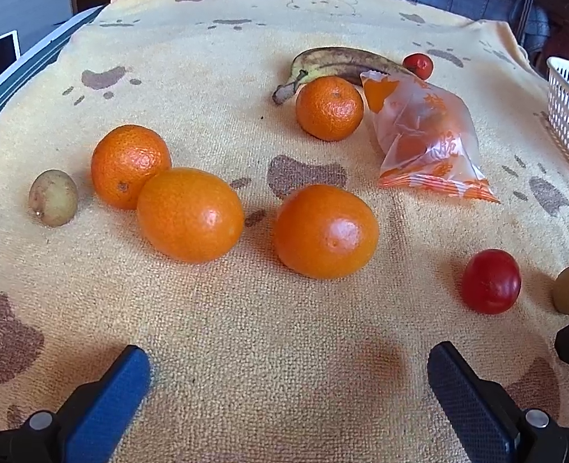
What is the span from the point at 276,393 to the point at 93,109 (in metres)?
0.223

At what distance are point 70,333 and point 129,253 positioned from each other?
0.143 feet

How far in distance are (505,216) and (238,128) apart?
0.574 feet

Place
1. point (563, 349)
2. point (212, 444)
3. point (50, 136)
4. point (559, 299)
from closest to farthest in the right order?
1. point (212, 444)
2. point (563, 349)
3. point (559, 299)
4. point (50, 136)

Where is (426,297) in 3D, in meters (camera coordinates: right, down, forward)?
(0.062, 0.028, 0.140)

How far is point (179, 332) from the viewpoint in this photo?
120 millimetres

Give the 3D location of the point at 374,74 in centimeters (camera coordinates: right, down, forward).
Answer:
(5.3, -9.4, 18.6)

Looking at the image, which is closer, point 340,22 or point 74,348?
point 74,348

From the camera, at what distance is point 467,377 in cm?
8.1

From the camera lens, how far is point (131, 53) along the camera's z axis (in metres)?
0.267

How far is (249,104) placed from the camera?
22.3 cm

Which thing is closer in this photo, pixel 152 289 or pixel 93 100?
pixel 152 289

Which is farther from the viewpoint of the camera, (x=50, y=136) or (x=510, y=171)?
(x=510, y=171)

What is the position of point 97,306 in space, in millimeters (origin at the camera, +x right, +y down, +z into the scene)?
(-75, 29, 122)

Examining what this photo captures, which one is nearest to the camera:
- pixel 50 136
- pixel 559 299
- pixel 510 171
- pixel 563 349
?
pixel 563 349

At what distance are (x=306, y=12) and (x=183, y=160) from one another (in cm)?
31.3

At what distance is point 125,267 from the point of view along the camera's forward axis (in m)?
0.135

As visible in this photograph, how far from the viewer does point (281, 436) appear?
0.100 meters

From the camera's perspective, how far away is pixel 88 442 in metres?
0.062

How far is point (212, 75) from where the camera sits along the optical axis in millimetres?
245

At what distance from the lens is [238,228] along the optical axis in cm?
13.5

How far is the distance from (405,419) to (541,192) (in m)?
0.203

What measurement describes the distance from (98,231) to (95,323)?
4.8 cm
